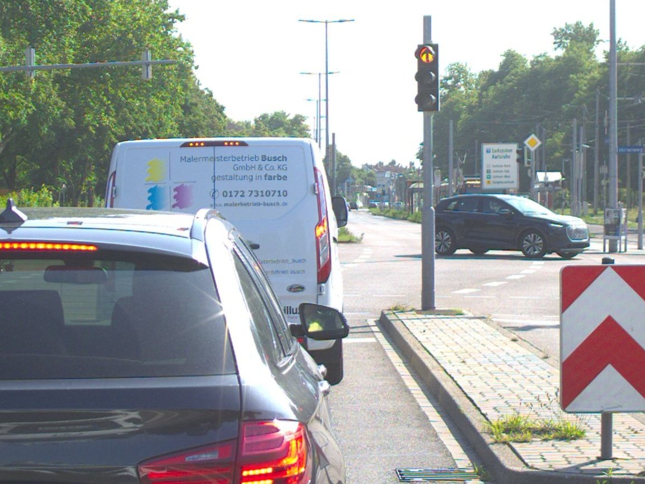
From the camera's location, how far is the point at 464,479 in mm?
10358

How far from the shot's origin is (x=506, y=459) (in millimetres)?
10510

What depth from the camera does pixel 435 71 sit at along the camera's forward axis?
22.9m

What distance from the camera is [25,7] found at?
2579 inches

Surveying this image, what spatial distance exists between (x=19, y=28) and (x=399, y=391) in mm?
47641

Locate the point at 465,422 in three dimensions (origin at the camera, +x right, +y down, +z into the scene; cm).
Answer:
(95, 119, 1289)

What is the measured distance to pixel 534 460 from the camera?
10325mm

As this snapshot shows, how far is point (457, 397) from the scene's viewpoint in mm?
13949

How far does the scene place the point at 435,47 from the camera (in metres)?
23.0

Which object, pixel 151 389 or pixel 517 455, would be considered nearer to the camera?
pixel 151 389

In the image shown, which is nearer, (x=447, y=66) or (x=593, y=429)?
(x=593, y=429)

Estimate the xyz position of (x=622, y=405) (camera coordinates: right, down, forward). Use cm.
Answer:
(154, 83, 995)

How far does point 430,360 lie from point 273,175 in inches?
120

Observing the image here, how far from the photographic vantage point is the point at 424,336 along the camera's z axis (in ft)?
62.8

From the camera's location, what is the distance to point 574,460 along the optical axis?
33.4 feet

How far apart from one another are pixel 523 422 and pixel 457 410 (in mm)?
2303

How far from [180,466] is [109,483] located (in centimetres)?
18

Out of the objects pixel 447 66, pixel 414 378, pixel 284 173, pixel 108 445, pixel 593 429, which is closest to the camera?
pixel 108 445

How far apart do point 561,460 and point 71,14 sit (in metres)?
57.8

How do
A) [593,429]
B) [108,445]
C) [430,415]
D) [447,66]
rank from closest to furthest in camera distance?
[108,445] < [593,429] < [430,415] < [447,66]

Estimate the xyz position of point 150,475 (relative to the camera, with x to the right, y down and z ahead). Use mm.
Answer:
(-407, 548, 4543)

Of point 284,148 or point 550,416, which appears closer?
point 550,416

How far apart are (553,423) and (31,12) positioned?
55.6 meters
